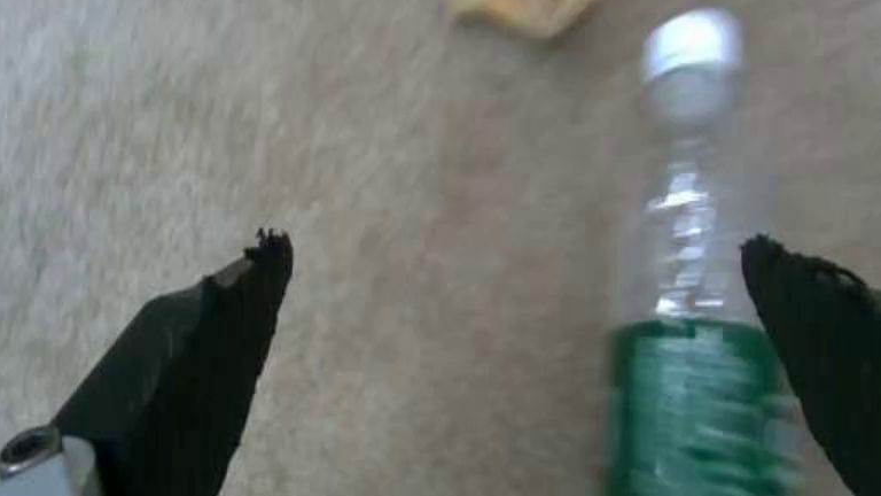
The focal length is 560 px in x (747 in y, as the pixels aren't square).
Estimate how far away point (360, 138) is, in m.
0.265
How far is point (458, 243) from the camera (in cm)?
24.7
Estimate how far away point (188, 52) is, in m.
0.296
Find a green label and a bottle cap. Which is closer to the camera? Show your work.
Green label: at (702, 470), depth ~ 15.5 cm
Bottle cap: at (702, 36), depth ~ 21.5 cm
Depths: 15.5 < 21.5
Closer to the camera: green label
